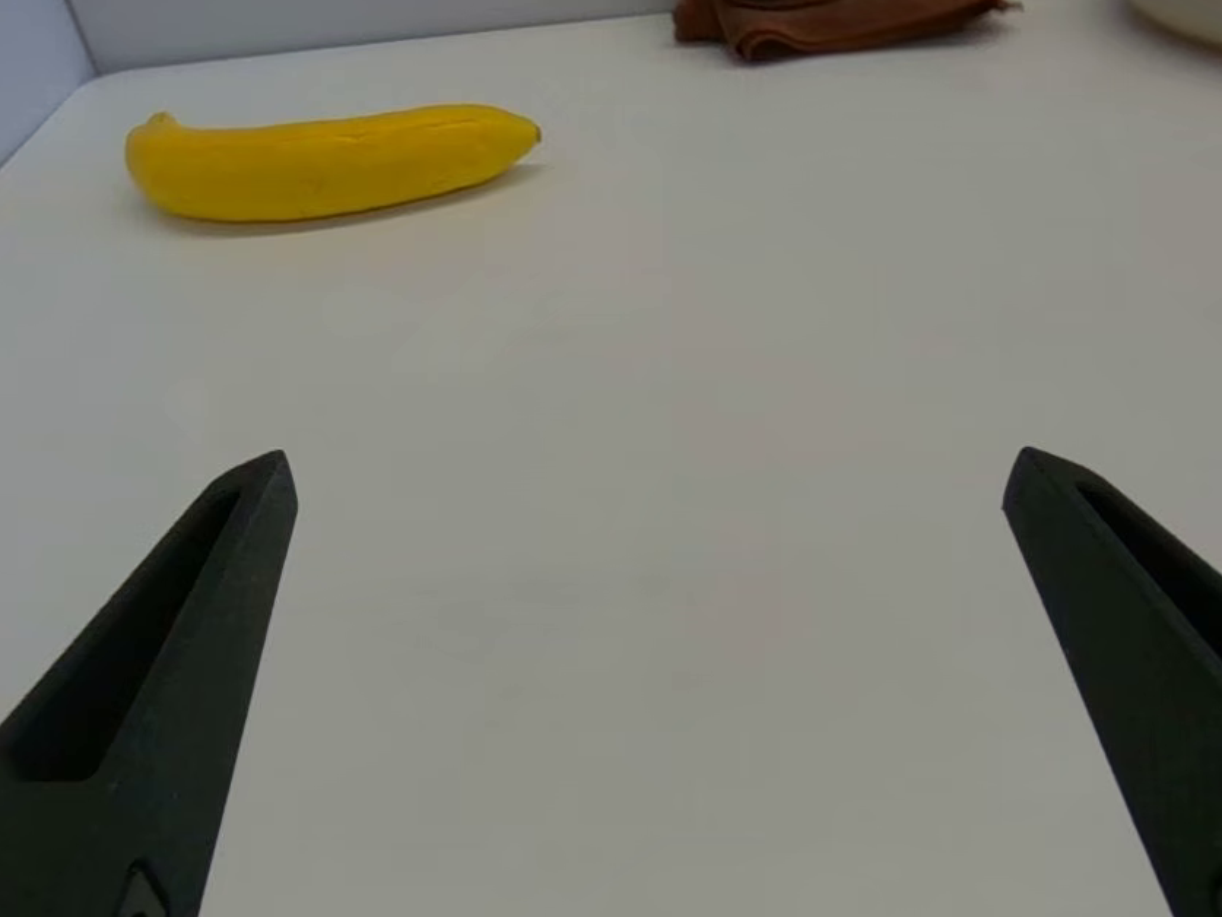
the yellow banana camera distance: 38.5 cm.
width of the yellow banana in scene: 3.8 cm.
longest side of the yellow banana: 16.8 cm.
